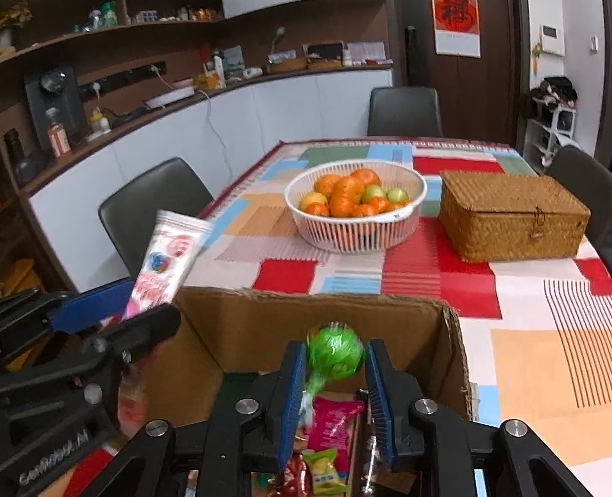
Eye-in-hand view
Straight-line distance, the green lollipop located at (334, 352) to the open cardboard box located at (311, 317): 4.7 in.
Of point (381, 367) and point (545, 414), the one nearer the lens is point (381, 367).
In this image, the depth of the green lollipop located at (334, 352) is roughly 4.2 in.
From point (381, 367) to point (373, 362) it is 0.2 in.
